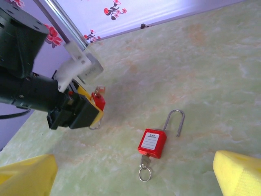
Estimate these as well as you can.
the red padlock at (152, 143) ahead of fingertips along the approach axis: 15.1 cm
gripper lateral delta to the red padlock at (152, 143): right: 3.5 cm
